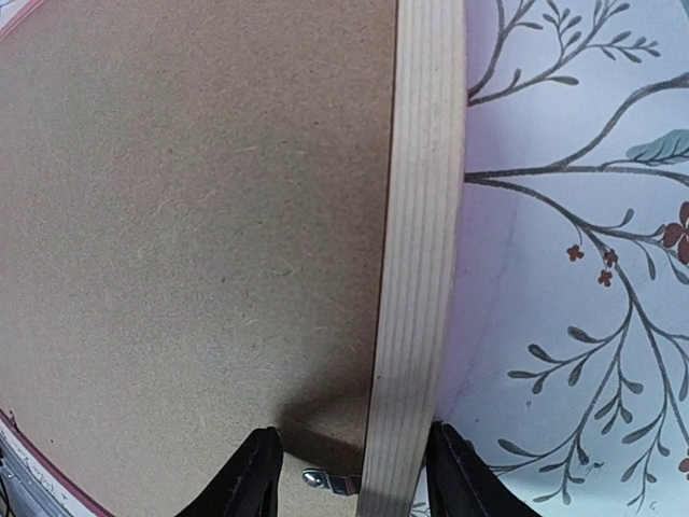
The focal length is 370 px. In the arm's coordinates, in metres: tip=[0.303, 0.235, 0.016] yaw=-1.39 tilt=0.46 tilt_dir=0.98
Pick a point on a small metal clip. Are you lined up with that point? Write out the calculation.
Small metal clip: pixel (342, 485)
Where the gripper would land: (358, 433)
Error right in the picture: about -0.005 m
Error up in the picture: about -0.022 m
Picture right, in the arm's axes = (cos(yaw), sin(yaw)) = (cos(-1.39), sin(-1.39)) = (0.180, -0.984)
Picture up, in the arm's axes = (-sin(yaw), cos(yaw)) = (0.984, 0.180)
Move = error right * picture right + error up * picture up = -0.005 * (0.180, -0.984) + (-0.022) * (0.984, 0.180) = (-0.023, 0.001) m
Target = tip + move = (0.303, 0.235) + (-0.023, 0.001) = (0.280, 0.236) m
Distance to move = sqrt((-0.023)^2 + 0.001^2) = 0.023 m
Lined up (within 0.02 m)? 0.023 >= 0.02, so no
